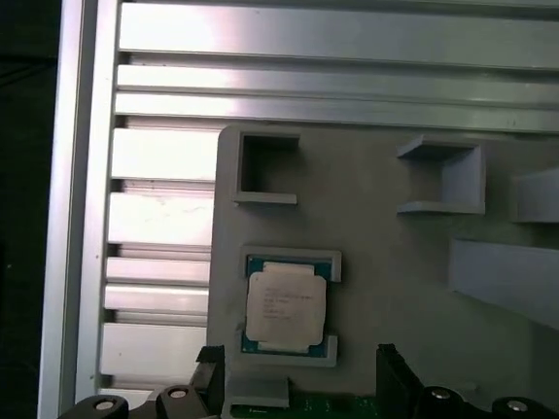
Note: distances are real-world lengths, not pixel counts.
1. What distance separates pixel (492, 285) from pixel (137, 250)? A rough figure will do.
198 millimeters
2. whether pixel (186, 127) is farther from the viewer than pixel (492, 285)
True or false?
true
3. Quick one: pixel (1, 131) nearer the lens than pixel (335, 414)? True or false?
false
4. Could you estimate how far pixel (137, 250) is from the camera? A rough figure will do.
237 millimeters
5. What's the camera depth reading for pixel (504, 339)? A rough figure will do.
229 millimeters
